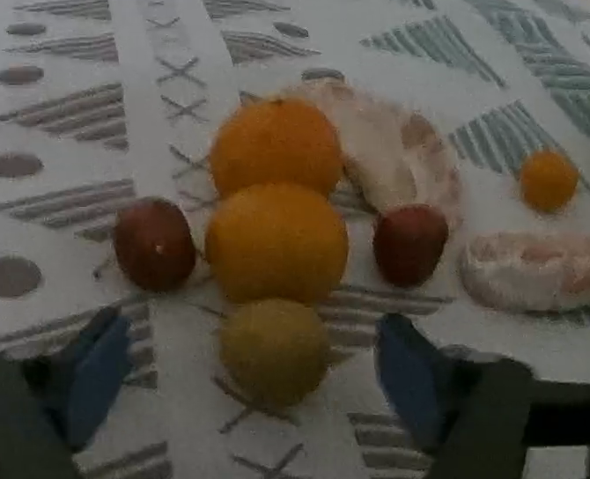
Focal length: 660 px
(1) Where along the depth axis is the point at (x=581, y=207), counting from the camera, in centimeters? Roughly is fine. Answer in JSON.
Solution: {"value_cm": 26}
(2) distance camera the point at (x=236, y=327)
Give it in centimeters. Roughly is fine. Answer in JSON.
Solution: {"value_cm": 15}
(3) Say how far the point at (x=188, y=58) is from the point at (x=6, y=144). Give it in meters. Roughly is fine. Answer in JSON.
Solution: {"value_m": 0.09}
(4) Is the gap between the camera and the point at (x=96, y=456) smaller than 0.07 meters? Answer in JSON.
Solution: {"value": false}
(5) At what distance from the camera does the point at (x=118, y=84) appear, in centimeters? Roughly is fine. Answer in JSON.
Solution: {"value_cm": 24}
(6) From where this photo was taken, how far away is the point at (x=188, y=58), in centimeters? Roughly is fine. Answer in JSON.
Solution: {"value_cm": 27}
